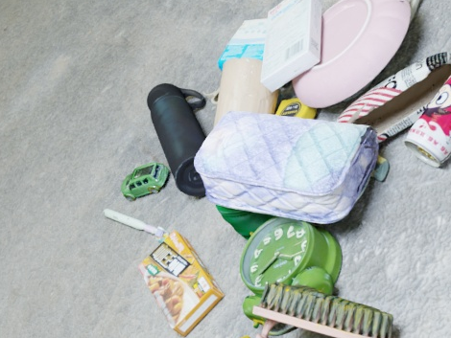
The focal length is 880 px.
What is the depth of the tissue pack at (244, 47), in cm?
129.9
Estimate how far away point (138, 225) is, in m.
1.299
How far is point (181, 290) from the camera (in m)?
1.139
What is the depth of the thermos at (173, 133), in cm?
131.7
